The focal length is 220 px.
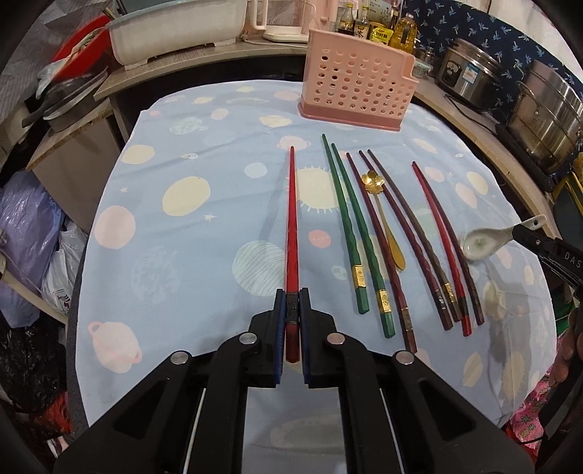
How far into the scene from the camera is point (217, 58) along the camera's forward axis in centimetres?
38.4

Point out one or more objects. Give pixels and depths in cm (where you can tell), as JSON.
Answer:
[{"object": "red chopstick", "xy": [291, 226]}, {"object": "gold flower spoon", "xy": [383, 218], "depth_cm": 21.5}, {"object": "white tub", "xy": [175, 28]}, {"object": "blue planet-print cloth", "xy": [175, 255], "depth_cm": 16.8}, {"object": "rice cooker", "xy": [470, 73]}, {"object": "pink perforated utensil basket", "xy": [355, 95], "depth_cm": 28.1}]

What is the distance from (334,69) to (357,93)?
0.052 metres

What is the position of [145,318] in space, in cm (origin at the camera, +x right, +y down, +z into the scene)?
(-11.2, 6.2, 13.6)

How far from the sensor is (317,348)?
71 mm

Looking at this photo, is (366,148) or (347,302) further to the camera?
(366,148)

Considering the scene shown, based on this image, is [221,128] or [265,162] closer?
[265,162]

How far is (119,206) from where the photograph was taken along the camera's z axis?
7.11 inches

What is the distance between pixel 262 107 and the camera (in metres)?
0.320

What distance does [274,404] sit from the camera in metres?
0.118

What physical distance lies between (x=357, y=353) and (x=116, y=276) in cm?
19.0

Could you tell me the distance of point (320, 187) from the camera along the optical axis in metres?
0.227

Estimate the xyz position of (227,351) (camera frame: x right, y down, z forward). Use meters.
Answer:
(-0.021, 0.037, 0.065)

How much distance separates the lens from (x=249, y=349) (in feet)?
0.224

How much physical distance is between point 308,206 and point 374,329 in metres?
0.125

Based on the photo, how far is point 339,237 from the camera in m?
0.196

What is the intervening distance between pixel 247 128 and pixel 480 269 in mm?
350

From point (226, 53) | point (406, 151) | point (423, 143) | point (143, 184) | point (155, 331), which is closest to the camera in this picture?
point (155, 331)
